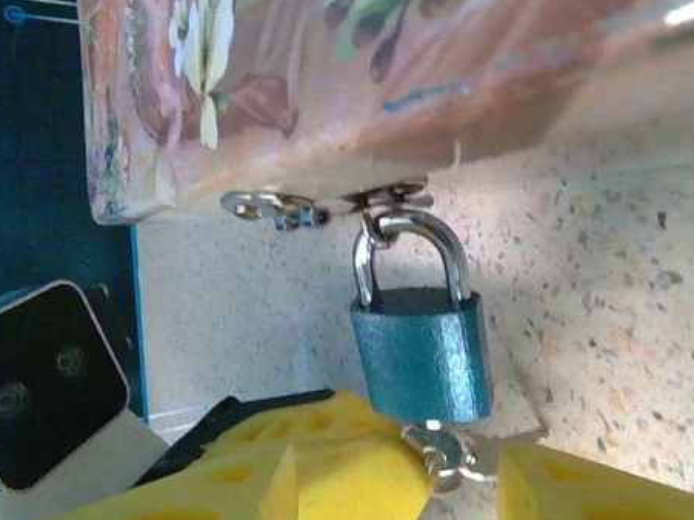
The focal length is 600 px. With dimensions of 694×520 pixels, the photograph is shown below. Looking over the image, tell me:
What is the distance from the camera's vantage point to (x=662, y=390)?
11.9 centimetres

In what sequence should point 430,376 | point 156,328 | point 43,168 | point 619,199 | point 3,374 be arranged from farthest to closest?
point 43,168 > point 156,328 > point 3,374 > point 619,199 > point 430,376

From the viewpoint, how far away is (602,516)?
0.226ft

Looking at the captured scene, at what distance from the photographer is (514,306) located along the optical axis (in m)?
0.155

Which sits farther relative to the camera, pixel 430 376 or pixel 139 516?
pixel 430 376

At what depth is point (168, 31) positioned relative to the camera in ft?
0.368

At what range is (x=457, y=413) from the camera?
0.110 m

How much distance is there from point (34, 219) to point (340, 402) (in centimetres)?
58.1

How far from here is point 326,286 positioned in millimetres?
248

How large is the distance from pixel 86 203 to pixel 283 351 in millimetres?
456

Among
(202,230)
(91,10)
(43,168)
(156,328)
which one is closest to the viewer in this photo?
(91,10)

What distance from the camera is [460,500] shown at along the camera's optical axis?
18.0cm

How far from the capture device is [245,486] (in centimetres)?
7.6

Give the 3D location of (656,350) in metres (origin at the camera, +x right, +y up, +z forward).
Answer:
(0.064, -0.019, 0.120)

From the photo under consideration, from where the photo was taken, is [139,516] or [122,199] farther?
[122,199]

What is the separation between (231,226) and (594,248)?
0.249 m

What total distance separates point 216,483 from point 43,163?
65.0 centimetres

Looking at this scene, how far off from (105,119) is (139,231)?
441 mm

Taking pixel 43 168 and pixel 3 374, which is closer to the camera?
pixel 3 374

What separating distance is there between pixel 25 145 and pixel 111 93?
1.797 ft

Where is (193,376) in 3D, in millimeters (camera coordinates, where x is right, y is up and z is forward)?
(-110, -83, 443)

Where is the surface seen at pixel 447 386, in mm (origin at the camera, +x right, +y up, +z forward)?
(17, -22, 102)

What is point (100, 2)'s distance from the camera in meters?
0.164
